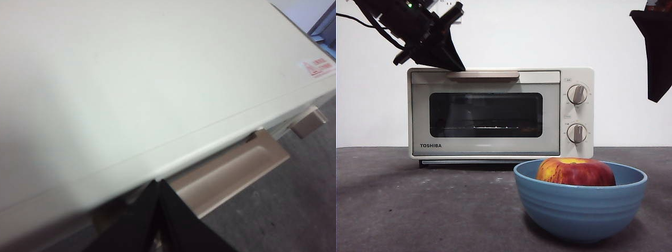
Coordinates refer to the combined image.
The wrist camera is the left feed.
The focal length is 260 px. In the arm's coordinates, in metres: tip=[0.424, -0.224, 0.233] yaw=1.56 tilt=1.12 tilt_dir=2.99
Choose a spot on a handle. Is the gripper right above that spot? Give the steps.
Handle: pixel (228, 175)
Where the gripper would land: (161, 186)
Offset right in the image ≈ 0.044 m
Offset up in the image ≈ 0.018 m
Image right, in the arm's axes = (cos(yaw), sin(yaw)) = (cos(1.56), sin(1.56)) = (0.011, 1.000)
Image up, in the arm's axes = (-sin(yaw), cos(yaw)) = (-1.000, 0.011)
Move = offset right * image right + offset up * image up = 0.044 * (0.011, 1.000) + 0.018 * (-1.000, 0.011) = (-0.018, 0.044) m
Target = tip + move = (0.424, -0.224) + (-0.018, 0.044) = (0.406, -0.180) m
Distance to move = sqrt((-0.018)^2 + 0.044^2) = 0.048 m
Lined up (within 0.02 m)? 0.048 >= 0.02, so no
